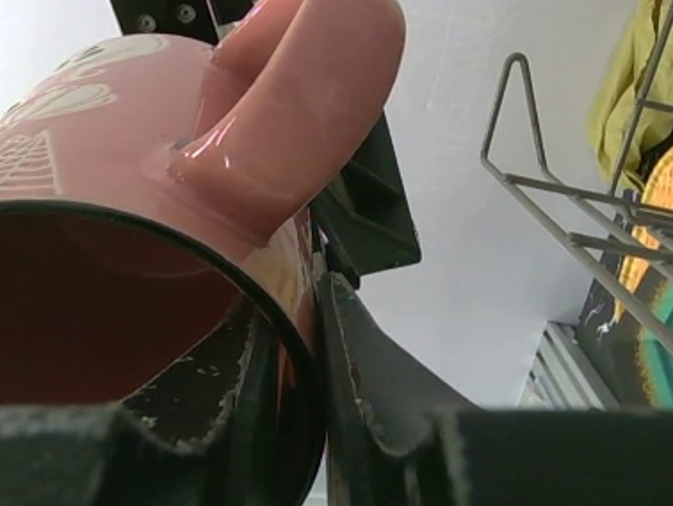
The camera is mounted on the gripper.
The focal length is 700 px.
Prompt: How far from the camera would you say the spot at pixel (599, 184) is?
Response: The distance between the lens and the spot at pixel (599, 184) is 32.4 inches.

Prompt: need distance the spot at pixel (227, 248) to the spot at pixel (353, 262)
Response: The actual distance between the spot at pixel (227, 248) and the spot at pixel (353, 262) is close to 4.6 inches.

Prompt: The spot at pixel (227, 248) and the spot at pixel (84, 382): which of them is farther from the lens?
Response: Comparing how far the spot at pixel (227, 248) and the spot at pixel (84, 382) are from the camera, the farther is the spot at pixel (84, 382).

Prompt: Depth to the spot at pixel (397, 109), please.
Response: The distance from the camera to the spot at pixel (397, 109) comes out to 30.7 inches.

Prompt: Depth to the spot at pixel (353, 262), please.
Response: The spot at pixel (353, 262) lies at roughly 8.8 inches from the camera.

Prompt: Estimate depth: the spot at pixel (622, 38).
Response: The distance from the camera to the spot at pixel (622, 38) is 29.6 inches.

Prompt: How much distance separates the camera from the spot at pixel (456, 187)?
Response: From where the picture was taken, the spot at pixel (456, 187) is about 32.2 inches away.

